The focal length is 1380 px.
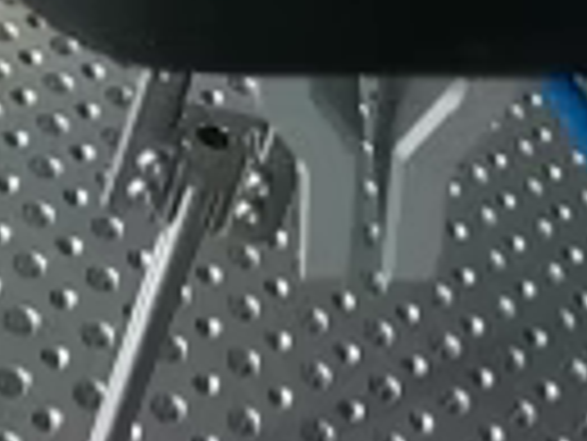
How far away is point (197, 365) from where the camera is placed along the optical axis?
36.3cm

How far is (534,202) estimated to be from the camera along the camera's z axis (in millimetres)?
459

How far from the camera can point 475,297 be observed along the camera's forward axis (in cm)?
41.6

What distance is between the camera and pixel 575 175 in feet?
1.566

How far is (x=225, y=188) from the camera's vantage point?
242mm

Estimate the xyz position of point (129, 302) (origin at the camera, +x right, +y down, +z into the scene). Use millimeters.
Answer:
(-44, 22, 372)

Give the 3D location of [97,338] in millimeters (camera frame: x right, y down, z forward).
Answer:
(-52, 31, 365)

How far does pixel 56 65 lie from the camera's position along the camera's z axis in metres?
0.433

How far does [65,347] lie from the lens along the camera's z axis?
13.94 inches

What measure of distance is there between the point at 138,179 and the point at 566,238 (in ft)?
0.794

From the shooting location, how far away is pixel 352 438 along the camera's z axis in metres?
0.362

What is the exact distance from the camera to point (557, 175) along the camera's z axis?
1.557 feet

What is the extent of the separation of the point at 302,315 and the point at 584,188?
13.4 centimetres

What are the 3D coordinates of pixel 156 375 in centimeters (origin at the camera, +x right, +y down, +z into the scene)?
(-3.5, 4.0, 35.7)
